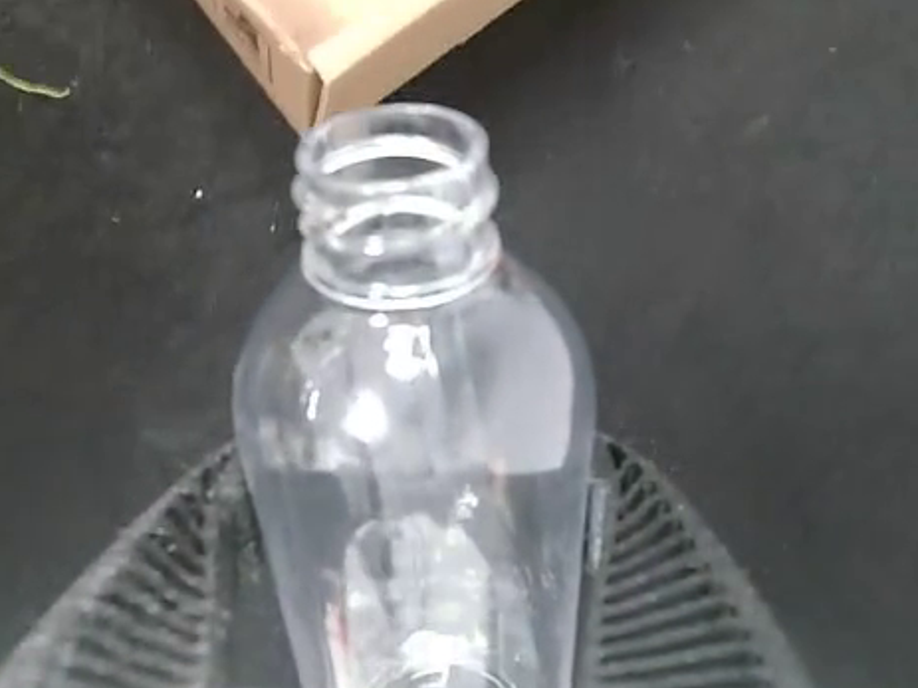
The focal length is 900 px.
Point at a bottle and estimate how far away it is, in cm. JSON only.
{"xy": [415, 379], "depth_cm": 10.4}
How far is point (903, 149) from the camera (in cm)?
25.6
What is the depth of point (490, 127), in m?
0.242
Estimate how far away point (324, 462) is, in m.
0.107
